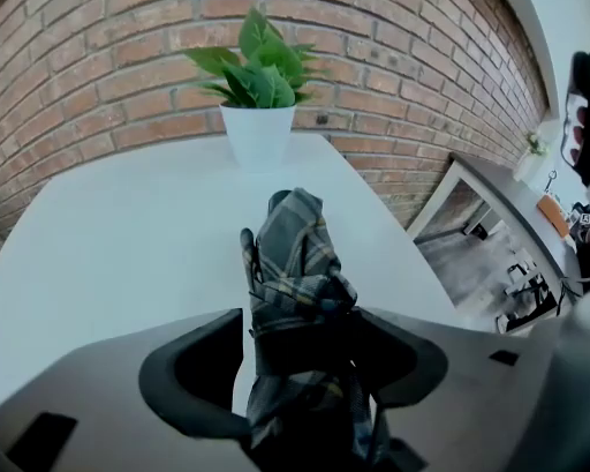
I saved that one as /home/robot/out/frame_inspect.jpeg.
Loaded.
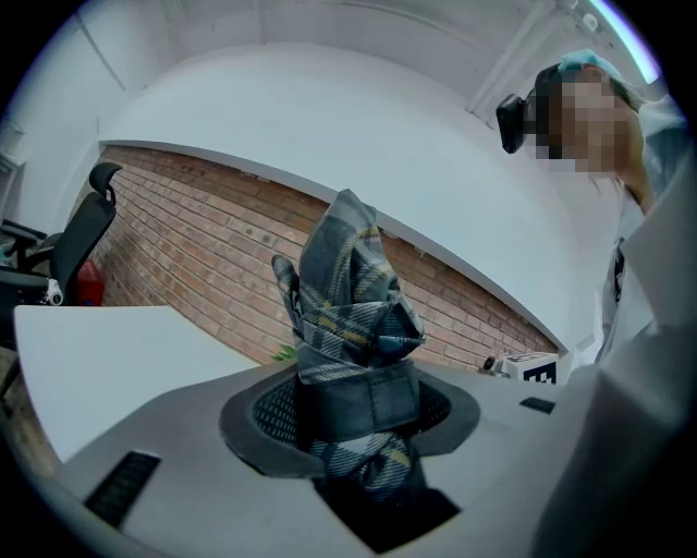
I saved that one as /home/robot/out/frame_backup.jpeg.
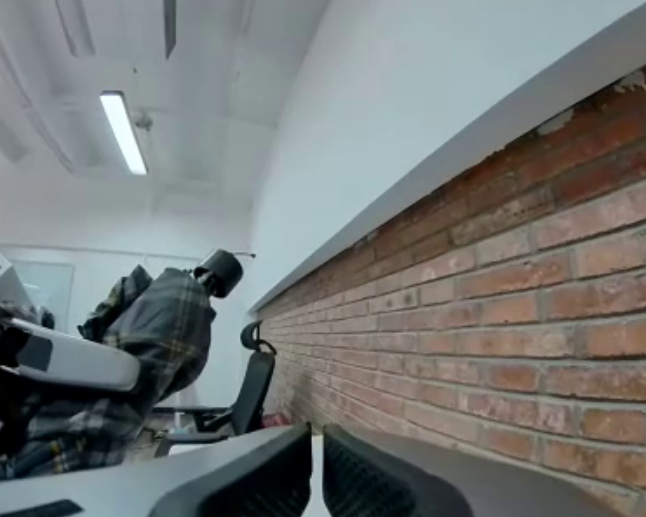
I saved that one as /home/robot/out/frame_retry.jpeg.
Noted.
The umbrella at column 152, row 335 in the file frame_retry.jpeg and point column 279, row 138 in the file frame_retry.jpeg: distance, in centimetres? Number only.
254.9
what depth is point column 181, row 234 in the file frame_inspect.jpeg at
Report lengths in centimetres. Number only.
19.6
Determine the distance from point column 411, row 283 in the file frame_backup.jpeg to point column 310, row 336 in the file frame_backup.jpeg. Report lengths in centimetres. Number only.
66.6
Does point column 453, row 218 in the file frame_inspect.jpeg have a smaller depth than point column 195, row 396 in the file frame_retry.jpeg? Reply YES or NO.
YES
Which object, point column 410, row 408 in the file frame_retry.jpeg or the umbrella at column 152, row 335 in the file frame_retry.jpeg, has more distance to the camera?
point column 410, row 408 in the file frame_retry.jpeg
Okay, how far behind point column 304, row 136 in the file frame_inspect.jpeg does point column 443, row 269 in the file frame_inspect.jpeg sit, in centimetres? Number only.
64.0
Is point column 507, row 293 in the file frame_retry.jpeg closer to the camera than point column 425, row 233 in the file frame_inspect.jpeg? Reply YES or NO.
YES
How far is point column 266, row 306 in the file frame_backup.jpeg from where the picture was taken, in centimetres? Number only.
59.1
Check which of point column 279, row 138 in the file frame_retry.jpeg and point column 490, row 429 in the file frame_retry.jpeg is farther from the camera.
point column 279, row 138 in the file frame_retry.jpeg
